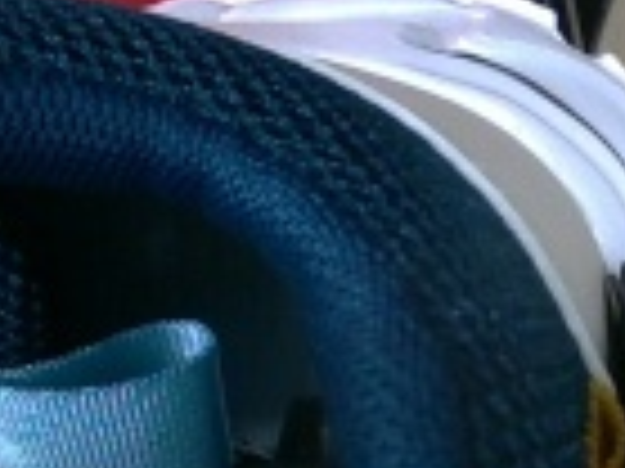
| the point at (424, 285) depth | 7.3 cm |
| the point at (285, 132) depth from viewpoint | 7.8 cm |
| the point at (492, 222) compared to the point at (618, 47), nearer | The point at (492, 222) |
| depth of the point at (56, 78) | 7.9 cm |
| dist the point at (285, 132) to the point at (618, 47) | 42.8 cm |
